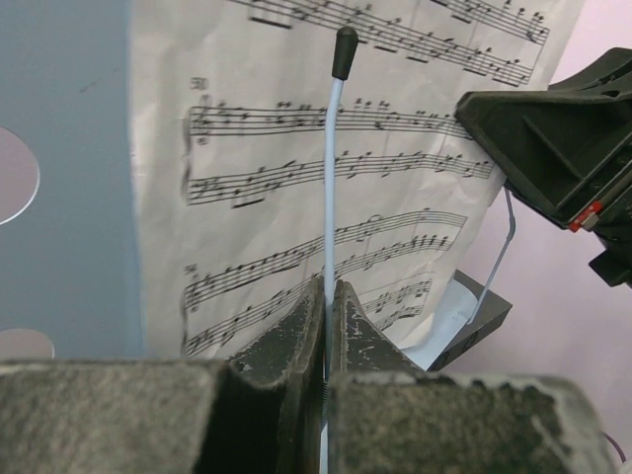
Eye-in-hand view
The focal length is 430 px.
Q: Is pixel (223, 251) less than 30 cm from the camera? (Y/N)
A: Y
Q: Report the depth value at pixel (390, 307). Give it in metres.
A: Estimated at 0.250 m.
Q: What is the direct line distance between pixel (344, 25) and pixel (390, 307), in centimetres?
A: I'd say 15.8 cm.
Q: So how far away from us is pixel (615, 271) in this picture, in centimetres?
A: It's 30.4 cm away.
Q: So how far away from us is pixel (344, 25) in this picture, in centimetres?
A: Pixel (344, 25) sits about 14.9 cm away.
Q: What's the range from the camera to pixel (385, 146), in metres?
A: It's roughly 0.191 m from the lens.
